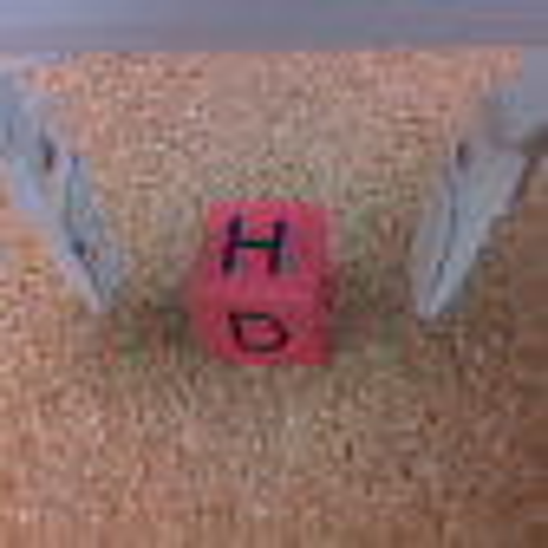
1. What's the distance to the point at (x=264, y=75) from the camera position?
About 29.6 cm.
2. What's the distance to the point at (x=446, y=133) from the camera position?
About 26.3 cm.
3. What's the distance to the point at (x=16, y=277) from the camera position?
About 23.9 cm.
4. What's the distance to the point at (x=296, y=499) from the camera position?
About 18.1 cm.
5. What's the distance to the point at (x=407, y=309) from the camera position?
About 21.5 cm.
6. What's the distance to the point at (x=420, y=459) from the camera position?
About 18.4 cm.
